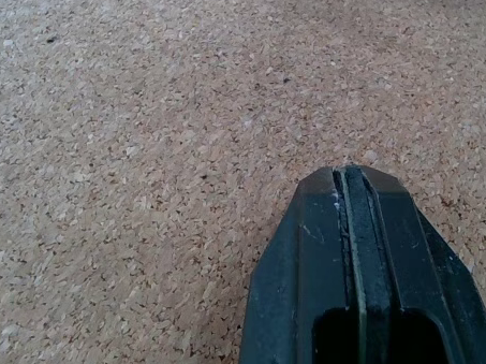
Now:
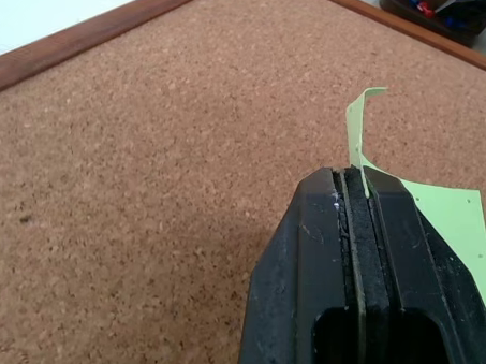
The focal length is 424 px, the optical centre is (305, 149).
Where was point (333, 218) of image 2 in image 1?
on the gripper
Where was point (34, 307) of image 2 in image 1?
[67, 105]
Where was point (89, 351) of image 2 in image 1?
[118, 136]
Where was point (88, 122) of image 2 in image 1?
out of view
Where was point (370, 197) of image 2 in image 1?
on the gripper
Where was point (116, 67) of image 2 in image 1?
out of view
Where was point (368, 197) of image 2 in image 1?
on the gripper
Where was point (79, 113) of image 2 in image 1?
out of view
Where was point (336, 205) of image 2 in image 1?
on the gripper
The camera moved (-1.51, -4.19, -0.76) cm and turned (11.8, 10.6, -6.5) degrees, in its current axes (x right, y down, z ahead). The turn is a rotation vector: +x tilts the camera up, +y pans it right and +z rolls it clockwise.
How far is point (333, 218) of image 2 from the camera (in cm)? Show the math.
Same point in image 1: it moves with the camera, so can't triangulate
Depth: about 7.1 cm
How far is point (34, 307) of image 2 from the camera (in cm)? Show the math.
Same point in image 1: (67, 105)
Lens distortion: small
Without the rotation = (67, 105) rotated by (-11.8, -10.6, 6.5) degrees = (-45, 158)
Disparity in y = 158 - 307 = -149 px
Pixels from centre = 158 - 149 = 9 px
Depth = (focal length * move down - pixels from centre * move ahead) / disparity = (424 * (-4.19) - 9 * (-0.76)) / (-149) = (-1776.56 - (-6.84)) / (-149) = -1769.72 / (-149) = 11.9 cm
